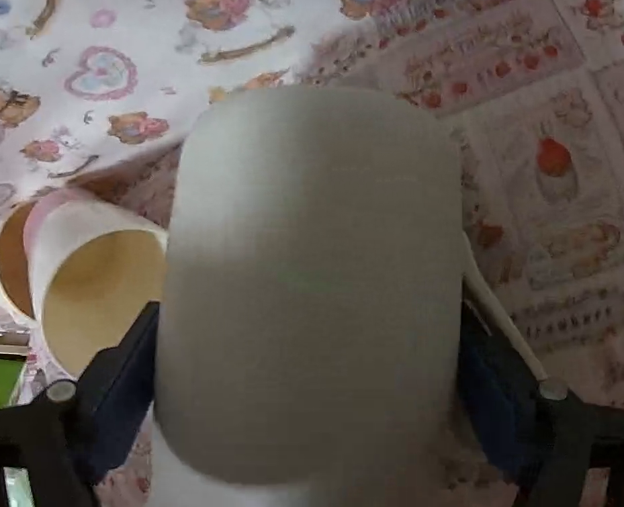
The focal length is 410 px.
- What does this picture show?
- A smooth, pale rounded object sits between two dark gripper fingers, with open cardboard-like tubes to the left and patterned pink and white fabric or paper behind.
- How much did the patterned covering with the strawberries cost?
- I can't tell its price from the photo.
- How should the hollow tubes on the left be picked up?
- Gently, without crushing their sides.
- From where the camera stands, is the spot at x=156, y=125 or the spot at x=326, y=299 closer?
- the spot at x=326, y=299
